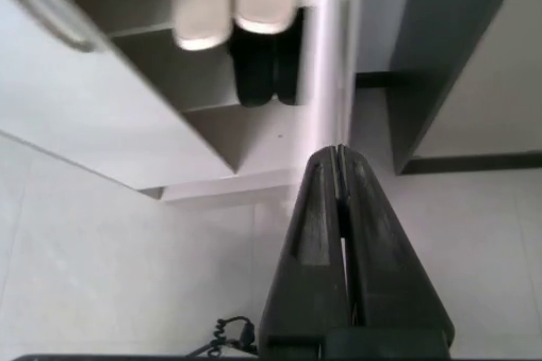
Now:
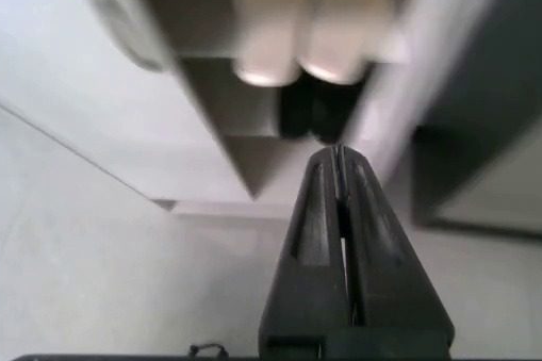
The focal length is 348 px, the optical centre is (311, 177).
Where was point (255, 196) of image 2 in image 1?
[235, 168]
